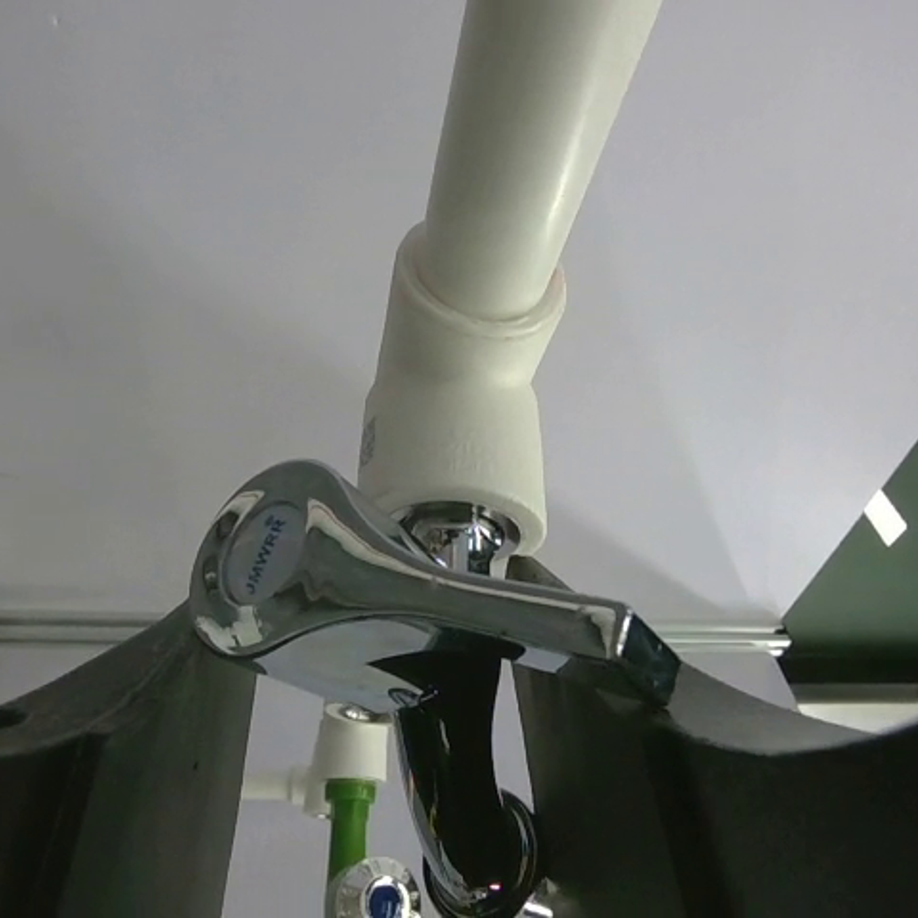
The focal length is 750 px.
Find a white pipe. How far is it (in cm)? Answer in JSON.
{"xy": [542, 77], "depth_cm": 9.6}
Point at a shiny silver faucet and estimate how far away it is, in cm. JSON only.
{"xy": [354, 607], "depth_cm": 9.6}
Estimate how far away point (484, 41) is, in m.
0.099
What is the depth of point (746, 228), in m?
0.542
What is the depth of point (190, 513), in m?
0.715
